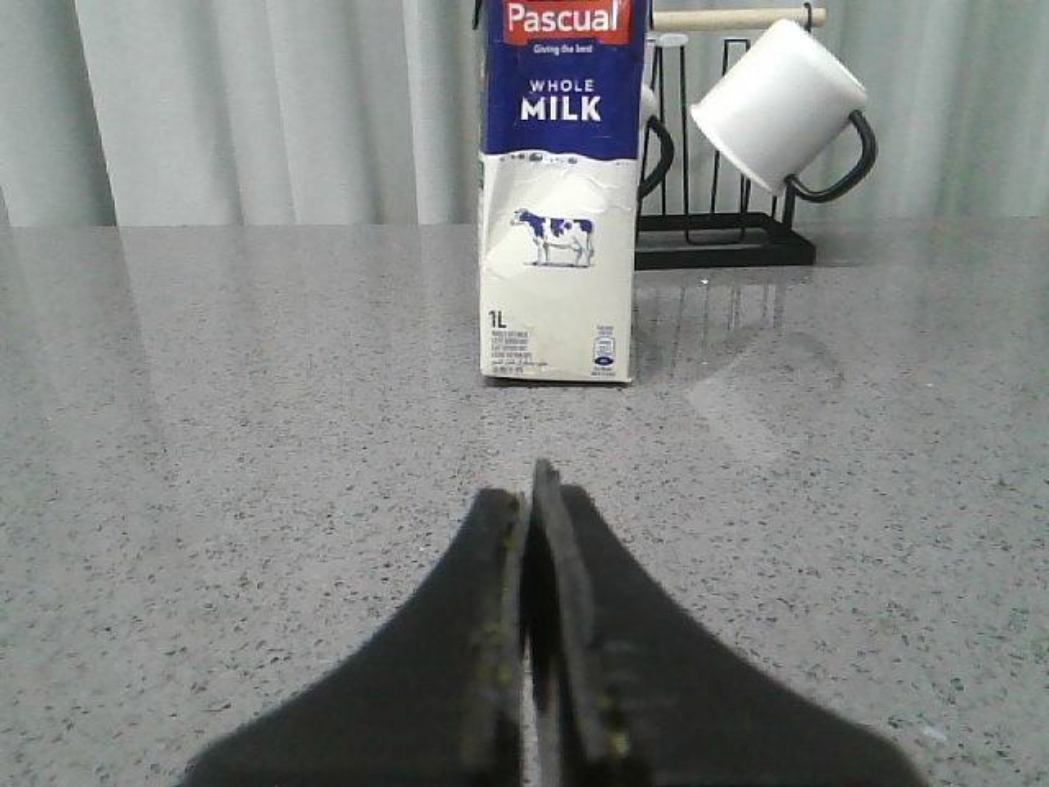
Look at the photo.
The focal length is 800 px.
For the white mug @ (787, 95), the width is 4.5 inches.
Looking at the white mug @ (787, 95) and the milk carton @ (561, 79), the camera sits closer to the milk carton.
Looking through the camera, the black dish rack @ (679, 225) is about 27.9 inches away.
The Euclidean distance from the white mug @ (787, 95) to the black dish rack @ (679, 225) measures 7.5 inches.
